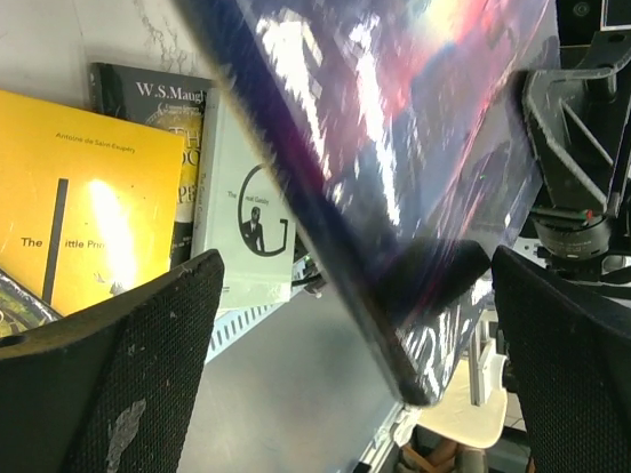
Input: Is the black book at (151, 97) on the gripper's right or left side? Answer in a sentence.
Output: With the gripper as reference, the black book at (151, 97) sits to the left.
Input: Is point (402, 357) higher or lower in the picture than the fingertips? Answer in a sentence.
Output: In the picture, point (402, 357) appears lower than the fingertips.
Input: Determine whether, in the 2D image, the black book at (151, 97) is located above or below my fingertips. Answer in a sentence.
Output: The black book at (151, 97) appears above the fingertips in the 2D image.
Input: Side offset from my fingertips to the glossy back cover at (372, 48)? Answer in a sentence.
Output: The TCP must translate sideways to align with the glossy back cover at (372, 48), by 0.004 meters to the right.
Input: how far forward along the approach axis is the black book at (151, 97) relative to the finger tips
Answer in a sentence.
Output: Moving straight along its axis, the tool tip reaches the level of the black book at (151, 97) after 0.237 meters.
